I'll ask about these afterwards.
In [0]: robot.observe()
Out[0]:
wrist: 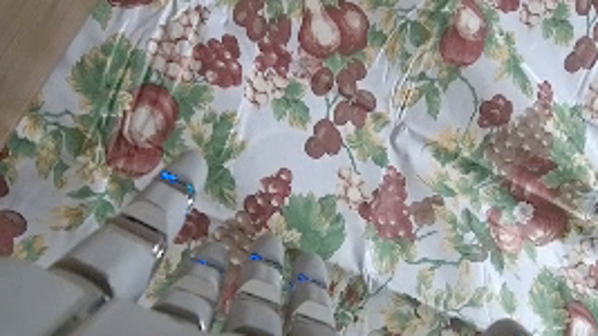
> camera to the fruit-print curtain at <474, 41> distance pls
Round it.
~63 centimetres
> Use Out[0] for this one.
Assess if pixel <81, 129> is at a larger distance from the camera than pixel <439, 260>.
no
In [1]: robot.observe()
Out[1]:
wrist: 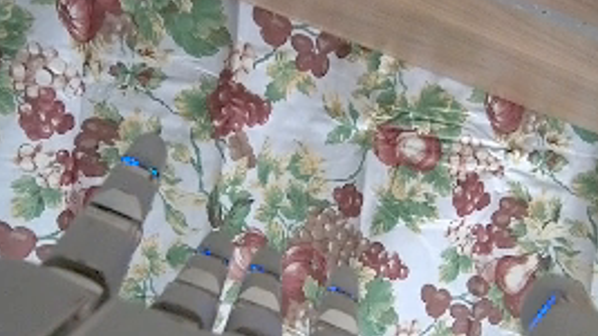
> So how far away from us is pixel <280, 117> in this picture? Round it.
~68 centimetres
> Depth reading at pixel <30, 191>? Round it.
~63 centimetres
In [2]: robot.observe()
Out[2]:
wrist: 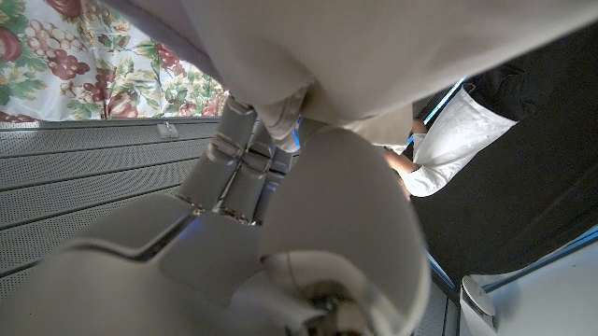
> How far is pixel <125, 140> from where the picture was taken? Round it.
~139 centimetres
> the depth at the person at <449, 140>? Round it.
~120 centimetres
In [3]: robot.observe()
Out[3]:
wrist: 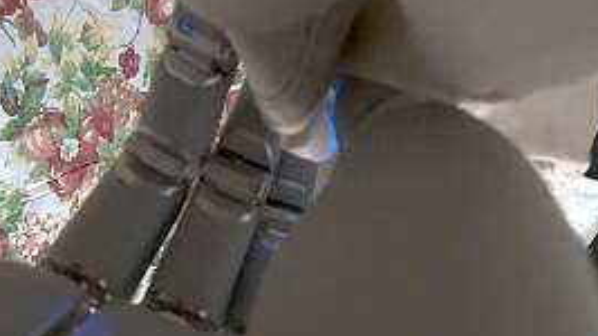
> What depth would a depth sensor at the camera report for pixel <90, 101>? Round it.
~72 centimetres
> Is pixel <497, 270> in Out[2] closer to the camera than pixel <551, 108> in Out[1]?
no
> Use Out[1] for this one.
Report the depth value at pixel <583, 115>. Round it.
~64 centimetres
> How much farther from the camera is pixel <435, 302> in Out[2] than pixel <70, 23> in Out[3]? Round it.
101 centimetres
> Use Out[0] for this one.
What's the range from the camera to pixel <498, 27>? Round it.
~67 centimetres
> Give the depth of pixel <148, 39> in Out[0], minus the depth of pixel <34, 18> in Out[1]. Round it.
-9 centimetres
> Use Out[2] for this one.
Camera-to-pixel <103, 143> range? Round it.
~130 centimetres
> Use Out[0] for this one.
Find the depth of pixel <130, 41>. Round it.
~54 centimetres
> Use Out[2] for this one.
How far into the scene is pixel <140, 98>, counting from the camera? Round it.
~57 centimetres
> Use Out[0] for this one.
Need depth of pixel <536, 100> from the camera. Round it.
~65 centimetres
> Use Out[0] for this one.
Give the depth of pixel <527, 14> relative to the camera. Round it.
~69 centimetres
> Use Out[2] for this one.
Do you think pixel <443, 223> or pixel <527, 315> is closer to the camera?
pixel <527, 315>
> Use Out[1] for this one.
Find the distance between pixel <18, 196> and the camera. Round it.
~63 centimetres
